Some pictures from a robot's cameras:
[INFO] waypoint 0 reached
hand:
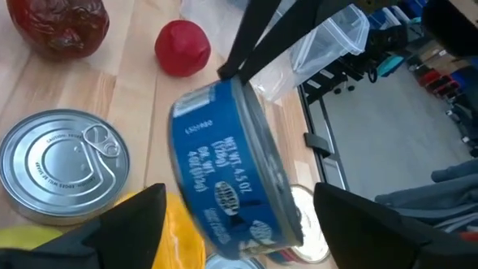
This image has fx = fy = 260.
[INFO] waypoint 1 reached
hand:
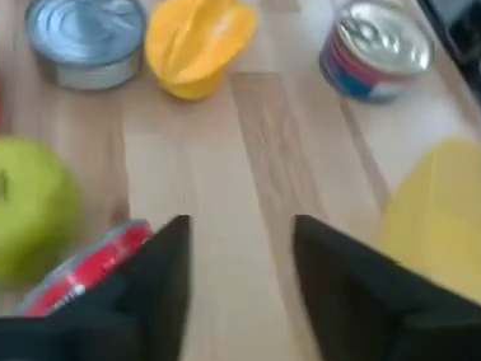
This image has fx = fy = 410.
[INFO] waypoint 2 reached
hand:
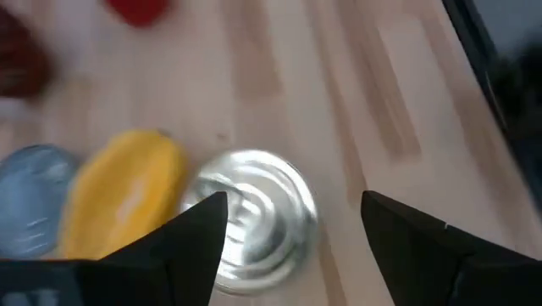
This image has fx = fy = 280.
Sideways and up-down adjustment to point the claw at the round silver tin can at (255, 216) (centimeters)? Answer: left: 2.0 cm / down: 3.1 cm
